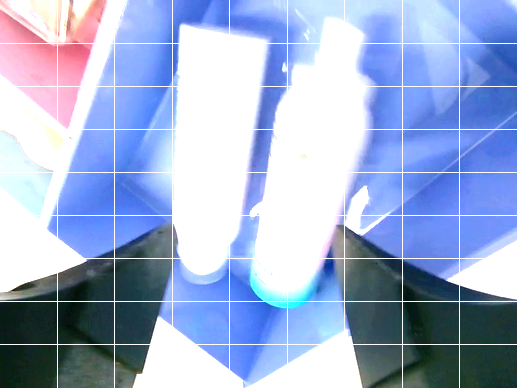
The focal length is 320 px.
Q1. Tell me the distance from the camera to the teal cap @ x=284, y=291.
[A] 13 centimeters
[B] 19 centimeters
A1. B

